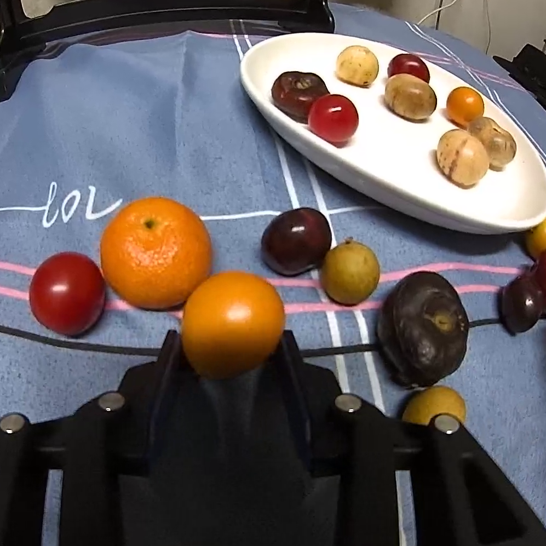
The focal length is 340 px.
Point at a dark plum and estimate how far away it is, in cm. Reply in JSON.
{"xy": [297, 241], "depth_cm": 13.4}
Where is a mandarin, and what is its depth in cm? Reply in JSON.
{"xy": [155, 252], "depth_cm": 11.7}
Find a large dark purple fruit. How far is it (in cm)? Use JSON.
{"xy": [424, 328], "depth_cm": 11.0}
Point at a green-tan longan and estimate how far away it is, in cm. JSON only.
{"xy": [350, 272], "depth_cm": 12.5}
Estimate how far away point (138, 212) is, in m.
0.122
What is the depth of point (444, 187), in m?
0.183
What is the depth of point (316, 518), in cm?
8.8
